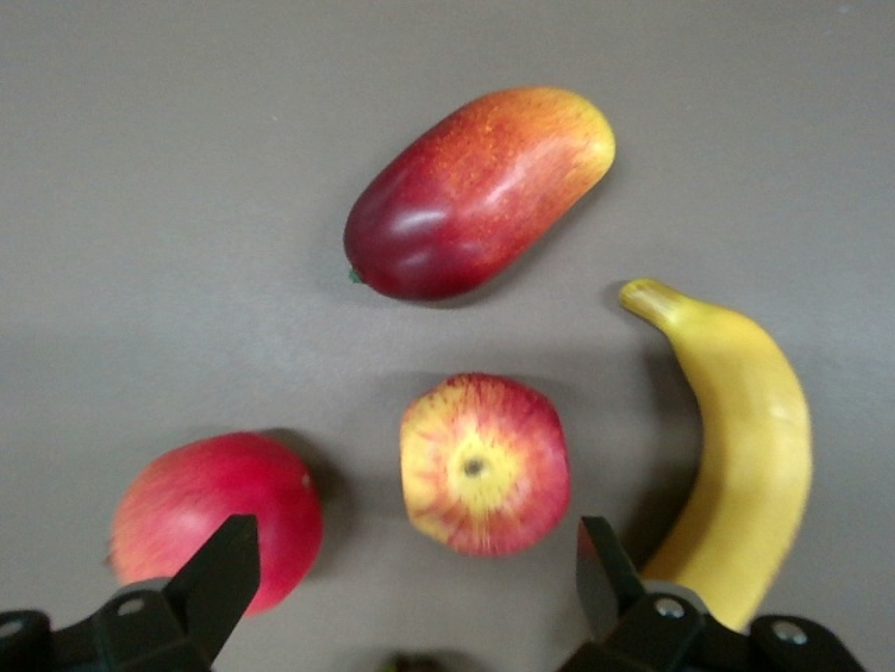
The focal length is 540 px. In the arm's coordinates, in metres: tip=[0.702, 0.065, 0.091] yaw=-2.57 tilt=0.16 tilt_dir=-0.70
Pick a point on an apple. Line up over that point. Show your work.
Apple: at (485, 486)
Going straight down, the gripper lands at: (428, 520)
Error right in the image ~ 0.021 m
Error up in the image ~ 0.011 m
Image right, in the arm's axes = (cos(yaw), sin(yaw)) = (cos(-2.57), sin(-2.57)) = (-0.841, -0.541)
Image up, in the arm's axes = (-sin(yaw), cos(yaw)) = (0.541, -0.841)
Move = error right * image right + error up * image up = 0.021 * (-0.841, -0.541) + 0.011 * (0.541, -0.841) = (-0.012, -0.021) m
Target = tip + move = (0.702, 0.065) + (-0.012, -0.021) = (0.690, 0.044) m
Distance to move = sqrt((-0.012)**2 + (-0.021)**2) = 0.024 m
Lined up to begin with (within 0.02 m)? 0.024 >= 0.02, so no
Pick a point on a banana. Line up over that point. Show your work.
Banana: at (725, 546)
Going straight down, the gripper lands at: (428, 520)
Error right in the image ~ 0.115 m
Error up in the image ~ -0.018 m
Image right, in the arm's axes = (cos(yaw), sin(yaw)) = (cos(-2.57), sin(-2.57)) = (-0.841, -0.541)
Image up, in the arm's axes = (-sin(yaw), cos(yaw)) = (0.541, -0.841)
Move = error right * image right + error up * image up = 0.115 * (-0.841, -0.541) + (-0.018) * (0.541, -0.841) = (-0.106, -0.047) m
Target = tip + move = (0.702, 0.065) + (-0.106, -0.047) = (0.596, 0.018) m
Distance to move = sqrt((-0.106)**2 + (-0.047)**2) = 0.116 m
Lined up to begin with (within 0.02 m)? 0.116 >= 0.02, so no
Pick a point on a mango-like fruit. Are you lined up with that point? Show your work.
Mango-like fruit: at (490, 178)
Going straight down, the gripper lands at: (428, 520)
Error right in the image ~ 0.026 m
Error up in the image ~ 0.125 m
Image right, in the arm's axes = (cos(yaw), sin(yaw)) = (cos(-2.57), sin(-2.57)) = (-0.841, -0.541)
Image up, in the arm's axes = (-sin(yaw), cos(yaw)) = (0.541, -0.841)
Move = error right * image right + error up * image up = 0.026 * (-0.841, -0.541) + 0.125 * (0.541, -0.841) = (0.046, -0.119) m
Target = tip + move = (0.702, 0.065) + (0.046, -0.119) = (0.748, -0.054) m
Distance to move = sqrt(0.046**2 + (-0.119)**2) = 0.128 m
Lined up (within 0.02 m)? 0.128 >= 0.02, so no
